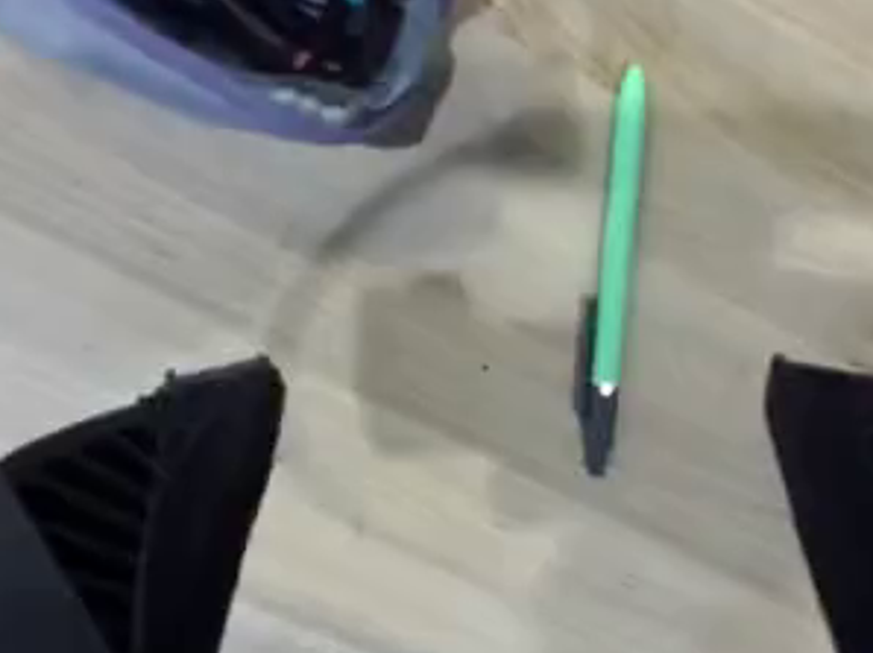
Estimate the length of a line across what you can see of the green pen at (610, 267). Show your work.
Actual span: about 14.4 cm
Endpoints: (587, 466), (634, 64)
Span in pixels = sqrt((634 - 587)^2 + (466 - 64)^2) = 405 px
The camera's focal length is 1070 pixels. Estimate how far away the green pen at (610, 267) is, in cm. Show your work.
Depth = focal length * actual span / span in pixels = 1070 * 14.4 / 405 = 38.0 cm
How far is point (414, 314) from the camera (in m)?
0.384
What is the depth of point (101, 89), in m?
0.369
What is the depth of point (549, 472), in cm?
39.5
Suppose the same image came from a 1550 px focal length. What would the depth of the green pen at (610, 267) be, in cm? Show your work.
Depth = focal length * actual span / span in pixels = 1550 * 14.4 / 405 = 55.1 cm
